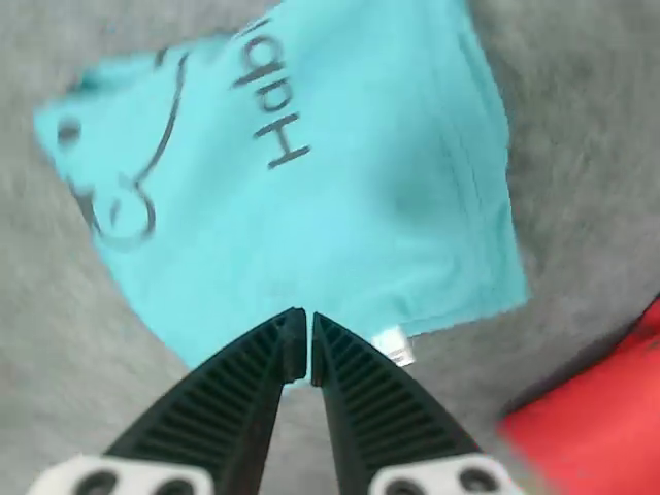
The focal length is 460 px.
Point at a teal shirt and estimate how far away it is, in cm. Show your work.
Pixel: (309, 175)
Opposite edges: (104, 262), (508, 127)
Size in the image = √((508 - 104)² + (262 - 127)²) = 426 px
Real size ≈ 18.4 cm
Depth = focal length · real size / size in the image = 460 · 18.4 / 426 = 19.9 cm
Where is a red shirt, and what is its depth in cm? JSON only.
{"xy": [597, 422], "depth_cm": 22.3}
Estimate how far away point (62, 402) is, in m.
0.241
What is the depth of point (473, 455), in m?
0.081
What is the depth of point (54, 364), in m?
0.234
